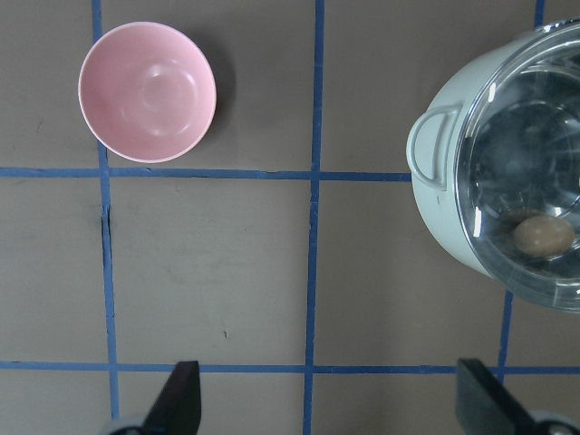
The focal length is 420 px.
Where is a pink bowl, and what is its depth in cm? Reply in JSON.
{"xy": [146, 81], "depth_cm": 45.5}
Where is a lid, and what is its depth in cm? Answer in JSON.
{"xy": [518, 151], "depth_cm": 44.6}
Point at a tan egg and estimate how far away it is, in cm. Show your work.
Location: (542, 236)
Edge pixels: (544, 215), (544, 256)
Apparent size = 256 - 215 = 41 px
Physical size ≈ 4.3 cm
Distance from the camera = focal length * physical size / apparent size = 420 * 4.3 / 41 = 44.0 cm
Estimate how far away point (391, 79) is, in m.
0.467
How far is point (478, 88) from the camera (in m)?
0.343
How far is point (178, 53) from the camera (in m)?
0.430
